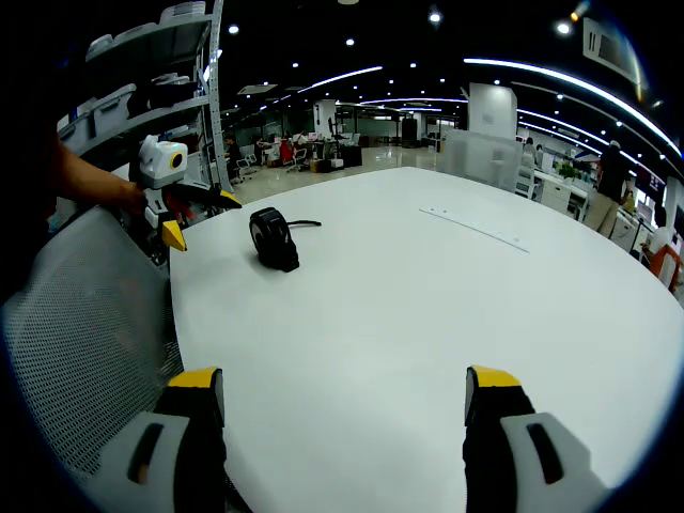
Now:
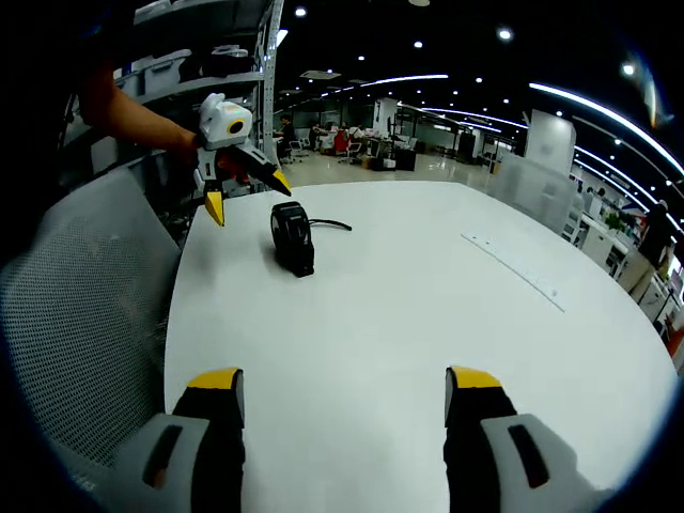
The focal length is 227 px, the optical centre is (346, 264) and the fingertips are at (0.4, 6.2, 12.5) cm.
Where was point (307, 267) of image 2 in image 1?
[293, 261]
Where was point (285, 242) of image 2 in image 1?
[268, 244]
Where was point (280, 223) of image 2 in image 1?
[262, 228]
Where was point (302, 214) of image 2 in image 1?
[279, 216]
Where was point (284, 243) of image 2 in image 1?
[267, 245]
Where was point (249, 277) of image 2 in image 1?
[240, 283]
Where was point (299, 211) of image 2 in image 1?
[276, 213]
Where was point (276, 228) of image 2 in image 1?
[257, 233]
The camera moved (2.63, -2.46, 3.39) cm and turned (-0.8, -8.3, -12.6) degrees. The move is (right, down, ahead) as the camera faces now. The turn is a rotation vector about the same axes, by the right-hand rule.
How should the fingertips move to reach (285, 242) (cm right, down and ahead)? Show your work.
Match in image 1: (268, 244)
Lens distortion: small
With the camera's turn undone = (268, 244) rotated by (0.8, 8.3, 12.6) degrees = (309, 229)
Parallax in x = 309 − 285 = 24 px
Pixels from centre = 309 − 346 = -37 px
Depth = (focal length × move right − pixels from centre × move ahead) / parallax = (227 × 2.63 − (-37) × 3.39) / 24 = (597.01 − (-125.43)) / 24 = 722.44 / 24 = 30.1 cm
Right of the camera ≈ -8.2 cm
Down from the camera ≈ -3.1 cm
Offset = (right, down, depth) − fingertips = (-8.2, -3.1, 30.1) − (0.4, 6.2, 12.5) = (-8.6, -9.3, 17.6) cm
Between the fingers? no
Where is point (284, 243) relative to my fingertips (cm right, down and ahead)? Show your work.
Match in image 1: (267, 245)
Lens distortion: small
With the camera's turn undone = (267, 245) rotated by (0.8, 8.3, 12.6) degrees = (308, 230)
Parallax in x = 308 − 284 = 24 px
Pixels from centre = 308 − 346 = -38 px
Depth = (focal length × move right − pixels from centre × move ahead) / parallax = (227 × 2.63 − (-38) × 3.39) / 24 = (597.01 − (-128.82)) / 24 = 725.83 / 24 = 30.2 cm
Right of the camera ≈ -8.4 cm
Down from the camera ≈ -2.9 cm
Offset = (right, down, depth) − fingertips = (-8.4, -2.9, 30.2) − (0.4, 6.2, 12.5) = (-8.8, -9.1, 17.7) cm
Between the fingers? no
